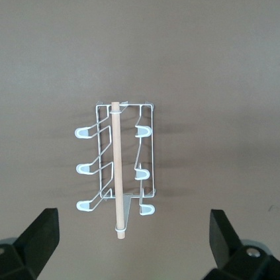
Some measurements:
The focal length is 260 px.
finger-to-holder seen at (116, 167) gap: 28.7 centimetres
